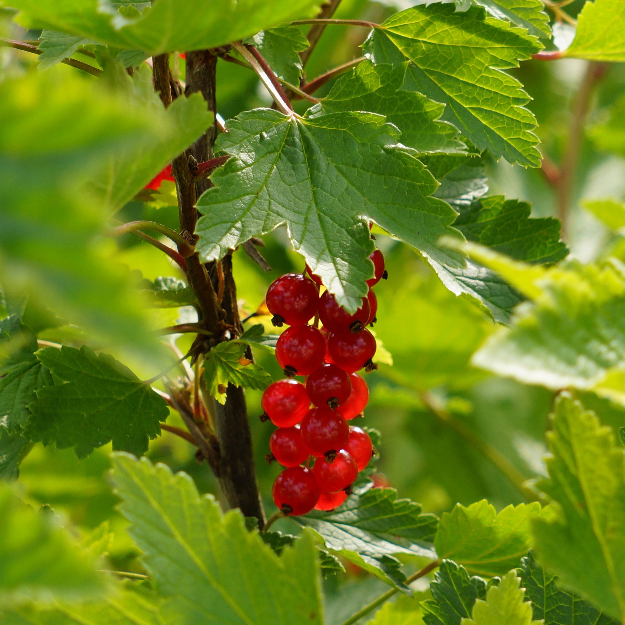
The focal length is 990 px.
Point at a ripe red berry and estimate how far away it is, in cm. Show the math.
Pixel: (292, 300)
Endpoints: (271, 320), (312, 281)
Size in the image = √((312 − 271)² + (320 − 281)²) = 57 px
Real size ≈ 1.0 cm
Distance = focal length × real size ÷ size in the image = 990 × 1.0 ÷ 57 = 17.4 cm
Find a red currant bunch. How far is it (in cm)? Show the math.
Pixel: (319, 392)
Endpoints: (308, 512), (319, 277)
Size in the image = √((319 − 308)² + (512 − 277)²) = 235 px
Real size ≈ 4.4 cm
Distance = focal length × real size ÷ size in the image = 990 × 4.4 ÷ 235 = 18.5 cm
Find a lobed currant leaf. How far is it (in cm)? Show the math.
Pixel: (322, 193)
Endpoints: (213, 174), (455, 215)
Size in the image = √((455 − 213)² + (215 − 174)²) = 245 px
Real size ≈ 4.2 cm
Distance = focal length × real size ÷ size in the image = 990 × 4.2 ÷ 245 = 17.0 cm
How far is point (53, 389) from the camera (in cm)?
18.3
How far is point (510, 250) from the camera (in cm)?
20.8
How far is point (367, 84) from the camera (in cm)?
17.9
